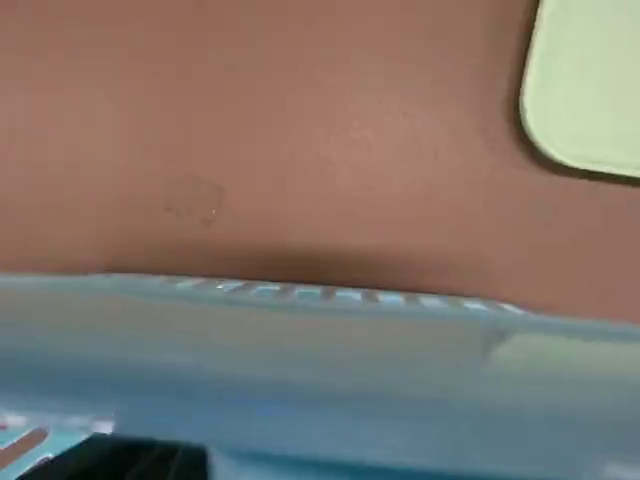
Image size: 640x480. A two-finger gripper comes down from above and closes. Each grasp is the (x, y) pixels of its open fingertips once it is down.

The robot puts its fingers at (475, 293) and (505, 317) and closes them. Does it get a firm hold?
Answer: No

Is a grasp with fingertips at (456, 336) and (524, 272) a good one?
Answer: No

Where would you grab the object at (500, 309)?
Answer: [[489, 328], [501, 284]]

